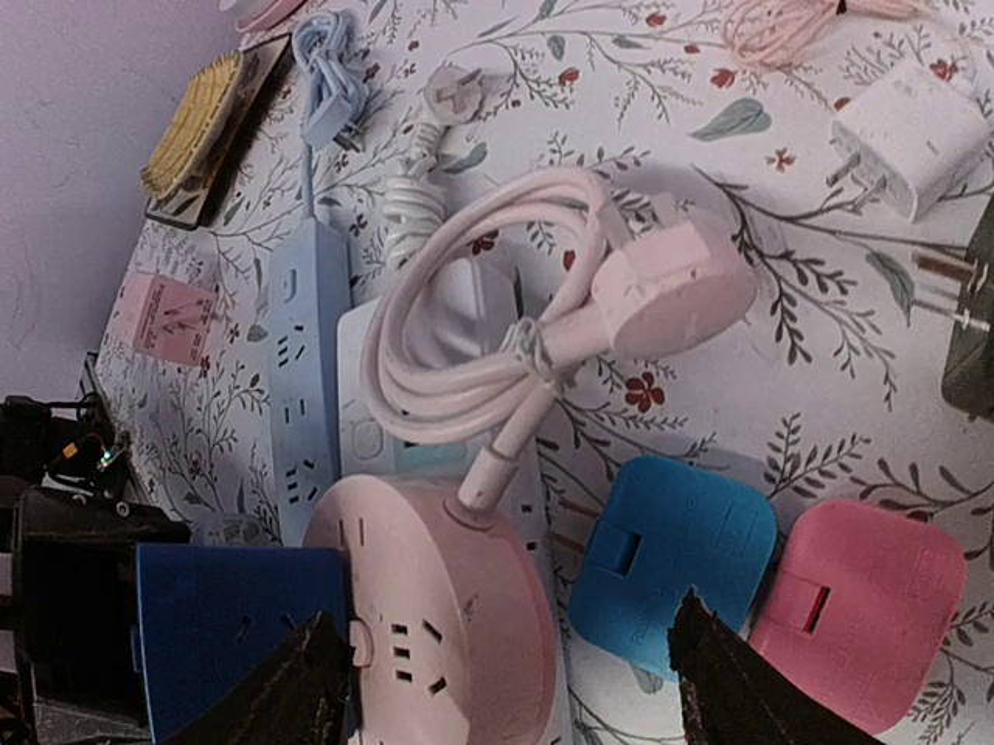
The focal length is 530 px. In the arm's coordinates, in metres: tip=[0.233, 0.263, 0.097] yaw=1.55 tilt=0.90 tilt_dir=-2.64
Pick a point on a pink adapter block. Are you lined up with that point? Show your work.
Pink adapter block: pixel (867, 589)
Where the gripper would land if lowered straight down: (631, 592)
Error right in the picture ≈ 0.073 m
Error up in the picture ≈ -0.004 m
Picture right, in the arm's axes = (cos(yaw), sin(yaw)) = (cos(1.55), sin(1.55)) = (0.021, 1.000)
Picture up, in the arm's axes = (-sin(yaw), cos(yaw)) = (-1.000, 0.021)
Move = error right × picture right + error up × picture up = 0.073 × (0.021, 1.000) + (-0.004) × (-1.000, 0.021) = (0.006, 0.073) m
New position = tip + move = (0.233, 0.263) + (0.006, 0.073) = (0.239, 0.336) m
Length of the move = √(0.006² + 0.073²) = 0.073 m
Lined up (within 0.02 m)? 0.073 ≥ 0.02, so no
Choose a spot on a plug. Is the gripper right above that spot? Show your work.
Plug: pixel (909, 138)
Where the gripper would land if lowered straight down: (631, 592)
Error right in the picture ≈ 0.116 m
Error up in the picture ≈ 0.126 m
Picture right, in the arm's axes = (cos(yaw), sin(yaw)) = (cos(1.55), sin(1.55)) = (0.021, 1.000)
Picture up, in the arm's axes = (-sin(yaw), cos(yaw)) = (-1.000, 0.021)
Move = error right × picture right + error up × picture up = 0.116 × (0.021, 1.000) + 0.126 × (-1.000, 0.021) = (-0.124, 0.119) m
New position = tip + move = (0.233, 0.263) + (-0.124, 0.119) = (0.109, 0.382) m
Length of the move = √((-0.124)² + 0.119²) = 0.172 m
Lined up (within 0.02 m)? 0.172 ≥ 0.02, so no
